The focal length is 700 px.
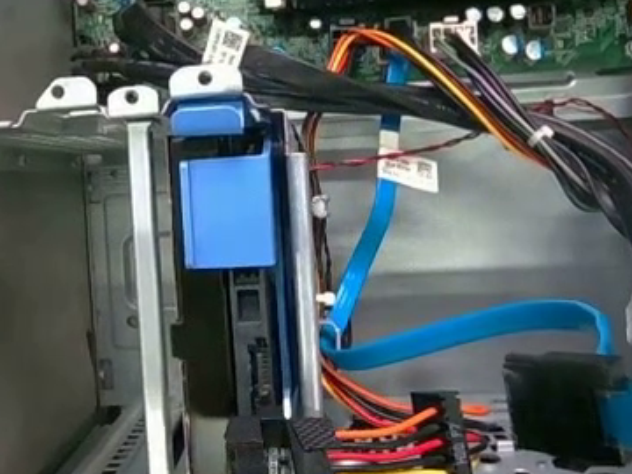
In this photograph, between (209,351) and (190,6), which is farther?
(190,6)

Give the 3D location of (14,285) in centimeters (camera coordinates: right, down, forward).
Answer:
(-10.0, 1.6, 22.3)

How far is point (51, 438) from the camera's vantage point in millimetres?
244

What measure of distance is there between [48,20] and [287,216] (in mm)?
148

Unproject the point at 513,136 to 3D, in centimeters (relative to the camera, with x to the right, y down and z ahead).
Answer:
(6.8, -3.5, 25.0)

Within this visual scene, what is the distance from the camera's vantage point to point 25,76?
230mm

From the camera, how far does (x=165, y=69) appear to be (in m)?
0.241

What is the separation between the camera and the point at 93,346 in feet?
1.030

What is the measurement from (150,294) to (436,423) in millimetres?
79

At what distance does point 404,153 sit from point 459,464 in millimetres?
115

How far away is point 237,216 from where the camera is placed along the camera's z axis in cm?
16.5

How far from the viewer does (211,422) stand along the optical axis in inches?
6.83

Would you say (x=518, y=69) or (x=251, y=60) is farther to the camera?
(x=518, y=69)

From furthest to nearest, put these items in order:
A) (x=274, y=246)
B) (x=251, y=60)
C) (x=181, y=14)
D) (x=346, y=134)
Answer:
(x=346, y=134), (x=181, y=14), (x=251, y=60), (x=274, y=246)

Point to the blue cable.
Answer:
(481,330)

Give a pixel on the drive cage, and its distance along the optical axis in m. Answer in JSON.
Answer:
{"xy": [141, 316], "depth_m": 0.169}

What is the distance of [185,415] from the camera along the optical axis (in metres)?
0.172

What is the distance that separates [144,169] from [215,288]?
34 millimetres

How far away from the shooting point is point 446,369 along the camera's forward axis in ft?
1.089
